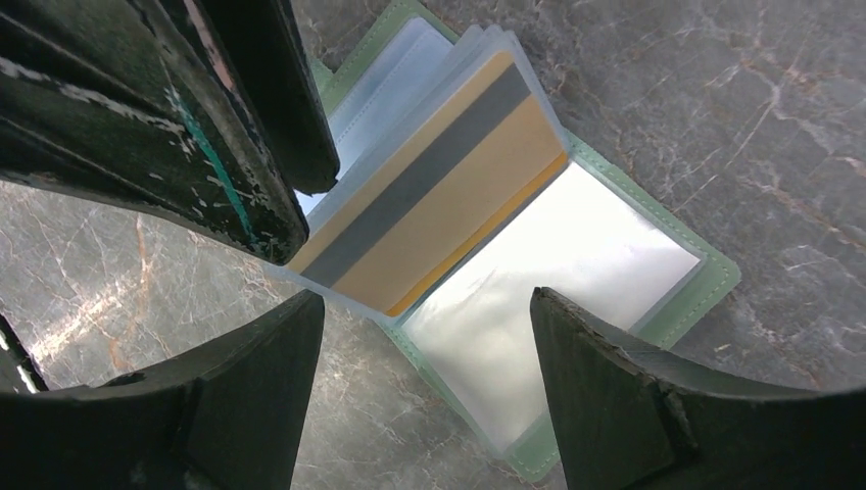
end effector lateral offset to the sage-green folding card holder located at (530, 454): 4.0 centimetres right.
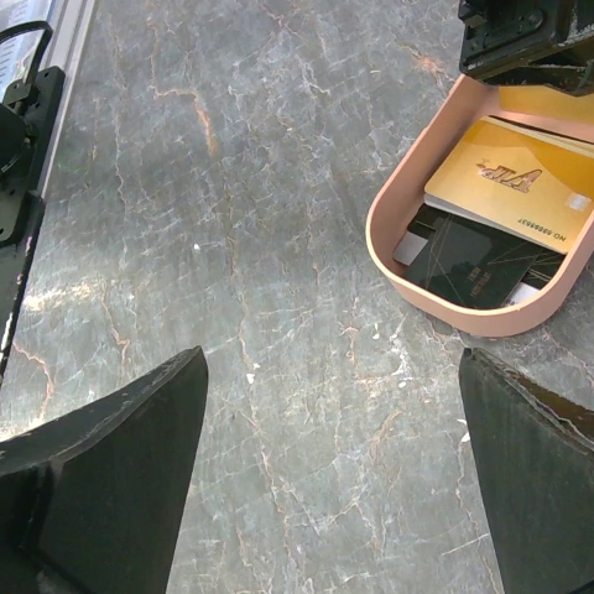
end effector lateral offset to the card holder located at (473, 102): 7.7 centimetres right.
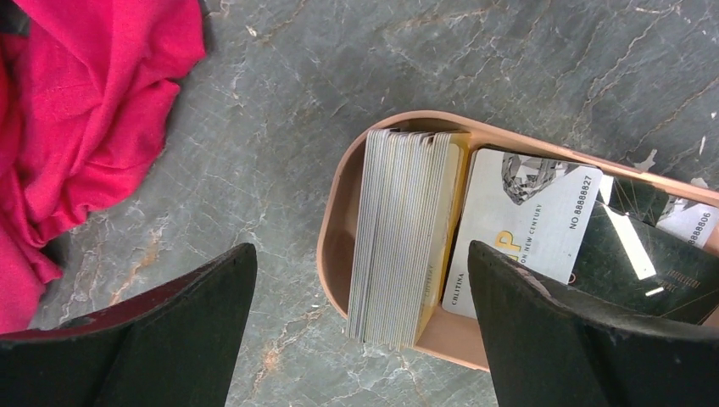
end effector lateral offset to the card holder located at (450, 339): 4.1 centimetres right.
